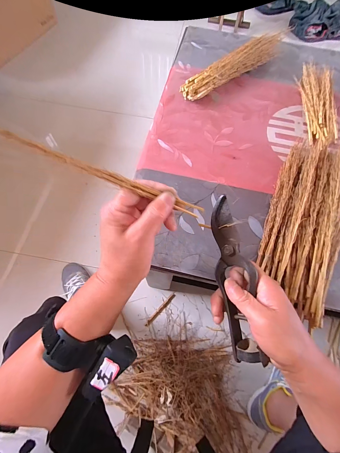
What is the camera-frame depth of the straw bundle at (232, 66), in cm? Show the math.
Edges: (184, 98), (283, 34)
Actual span parallel to the image plane ≈ 27.5 cm
Span in pixels = √((283 - 184)² + (98 - 34)²) = 118 px
Focal length ≈ 220 px
Distance = focal length · actual span / span in pixels = 220 · 27.5 / 118 = 51.3 cm
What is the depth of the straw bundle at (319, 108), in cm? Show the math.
Edges: (312, 63), (323, 143)
Actual span parallel to the image plane ≈ 17.8 cm
Span in pixels = √((323 - 312)² + (143 - 63)²) = 81 px
Distance = focal length · actual span / span in pixels = 220 · 17.8 / 81 = 48.3 cm
